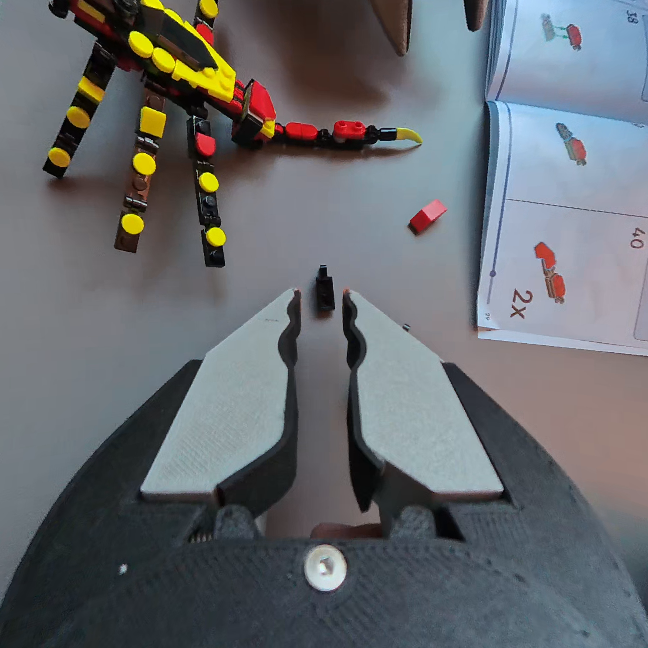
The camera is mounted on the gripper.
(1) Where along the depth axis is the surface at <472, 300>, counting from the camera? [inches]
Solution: ~6.9 in
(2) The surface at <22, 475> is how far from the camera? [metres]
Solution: ~0.149 m
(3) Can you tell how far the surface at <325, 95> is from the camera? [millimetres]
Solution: ~191 mm
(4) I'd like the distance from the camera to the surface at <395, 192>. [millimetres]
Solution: ~183 mm
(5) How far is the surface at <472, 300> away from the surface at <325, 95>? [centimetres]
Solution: ~13.5 cm
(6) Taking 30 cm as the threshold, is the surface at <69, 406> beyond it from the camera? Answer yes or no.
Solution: no
